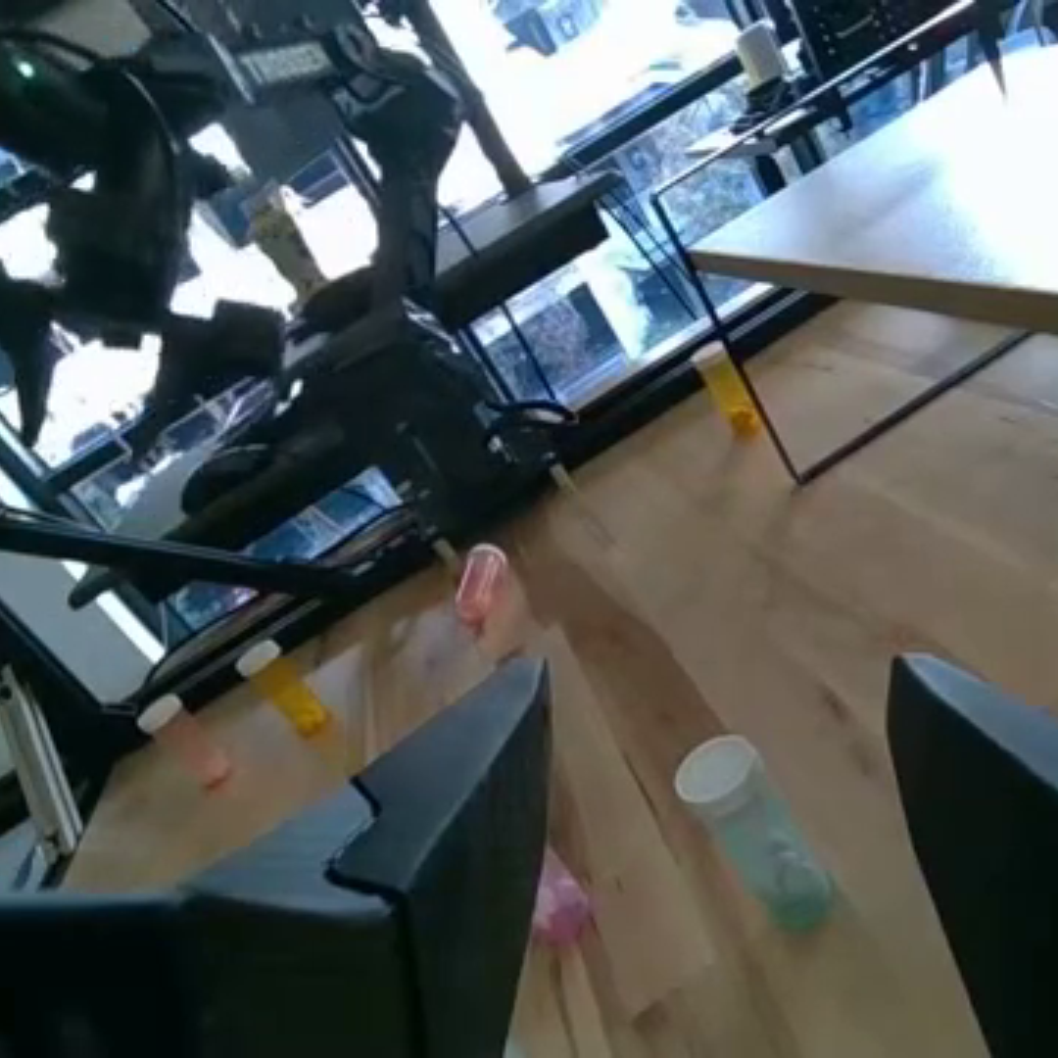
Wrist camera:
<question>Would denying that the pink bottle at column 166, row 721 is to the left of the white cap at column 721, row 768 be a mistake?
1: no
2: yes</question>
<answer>2</answer>
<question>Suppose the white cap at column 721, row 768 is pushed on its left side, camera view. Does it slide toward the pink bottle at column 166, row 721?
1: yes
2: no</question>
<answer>2</answer>
